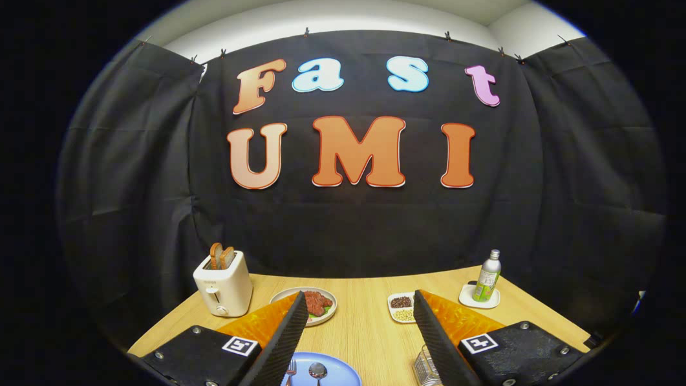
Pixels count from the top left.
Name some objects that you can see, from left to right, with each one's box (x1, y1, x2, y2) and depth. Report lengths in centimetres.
white toaster: [193, 251, 253, 317], 41.6 cm
orange letter: [227, 123, 287, 189], 74.8 cm
orange letter: [233, 59, 286, 115], 70.1 cm
red meat: [303, 291, 332, 317], 52.6 cm
orange letter: [312, 116, 405, 187], 74.8 cm
orange letter: [441, 123, 475, 188], 77.2 cm
white coaster: [459, 284, 500, 308], 52.4 cm
clear green bottle: [472, 250, 501, 302], 47.5 cm

